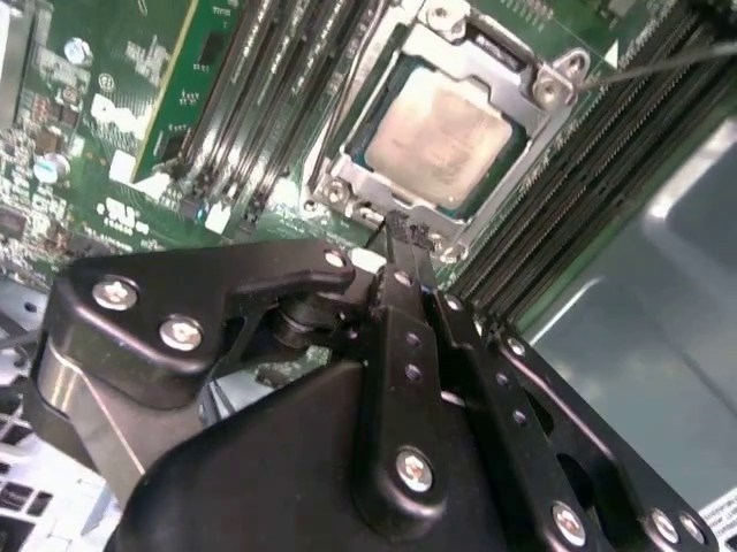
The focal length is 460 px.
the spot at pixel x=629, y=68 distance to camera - 16.0 cm
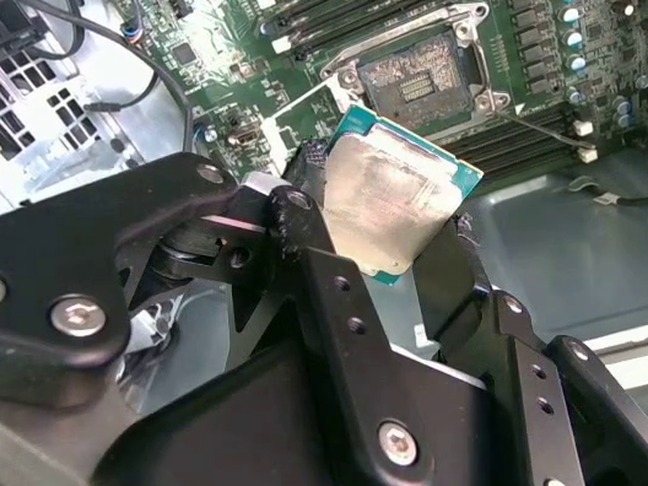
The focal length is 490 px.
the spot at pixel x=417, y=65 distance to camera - 28.4 cm
